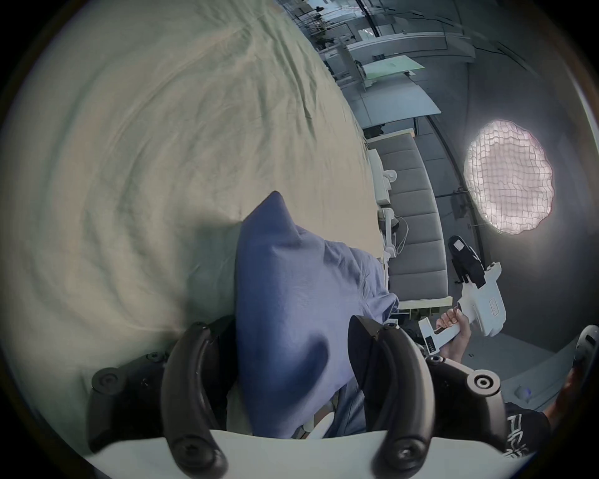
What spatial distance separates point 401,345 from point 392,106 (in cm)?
356.0

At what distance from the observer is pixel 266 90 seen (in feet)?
0.466

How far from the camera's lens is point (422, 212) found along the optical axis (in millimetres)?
856

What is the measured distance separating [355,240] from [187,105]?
34.5cm

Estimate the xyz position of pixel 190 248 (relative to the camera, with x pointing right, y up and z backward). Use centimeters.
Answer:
(-5.3, -0.4, -7.6)

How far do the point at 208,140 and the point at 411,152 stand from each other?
1296 mm

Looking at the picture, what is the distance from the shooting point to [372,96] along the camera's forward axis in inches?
99.97

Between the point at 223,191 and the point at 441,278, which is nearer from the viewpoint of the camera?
the point at 223,191

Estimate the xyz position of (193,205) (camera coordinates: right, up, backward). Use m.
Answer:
(-0.053, 0.018, -0.078)

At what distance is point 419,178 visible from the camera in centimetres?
89.5

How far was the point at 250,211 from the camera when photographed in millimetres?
114

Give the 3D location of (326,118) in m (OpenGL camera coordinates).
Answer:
(0.058, 0.264, -0.321)

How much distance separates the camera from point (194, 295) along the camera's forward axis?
74 millimetres

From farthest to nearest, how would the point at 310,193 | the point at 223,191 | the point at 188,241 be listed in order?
the point at 310,193
the point at 223,191
the point at 188,241

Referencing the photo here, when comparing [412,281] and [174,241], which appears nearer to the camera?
[174,241]

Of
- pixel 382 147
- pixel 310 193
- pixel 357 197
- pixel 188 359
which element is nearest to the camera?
pixel 188 359

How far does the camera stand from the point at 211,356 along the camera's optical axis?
0.064 metres

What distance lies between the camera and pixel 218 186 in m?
0.093

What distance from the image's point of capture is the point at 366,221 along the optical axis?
499 millimetres

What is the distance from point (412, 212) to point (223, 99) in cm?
107.0

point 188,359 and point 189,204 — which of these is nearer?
point 188,359

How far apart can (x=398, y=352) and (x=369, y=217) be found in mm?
555

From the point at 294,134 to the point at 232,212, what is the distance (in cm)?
13.8
